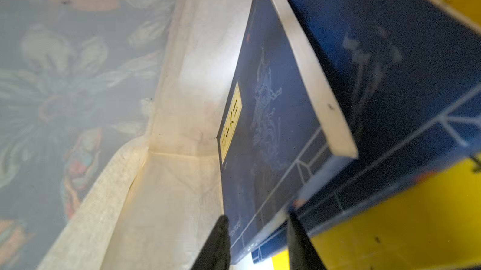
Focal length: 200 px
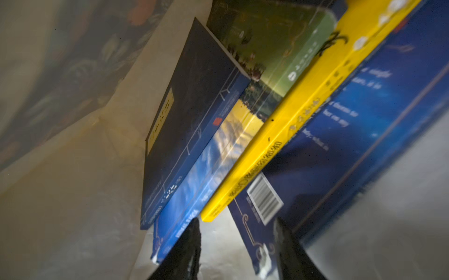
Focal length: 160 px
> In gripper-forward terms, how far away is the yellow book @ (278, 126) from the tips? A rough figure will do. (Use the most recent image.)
2 cm
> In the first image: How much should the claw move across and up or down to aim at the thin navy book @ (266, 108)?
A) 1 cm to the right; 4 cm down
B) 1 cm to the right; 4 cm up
B)
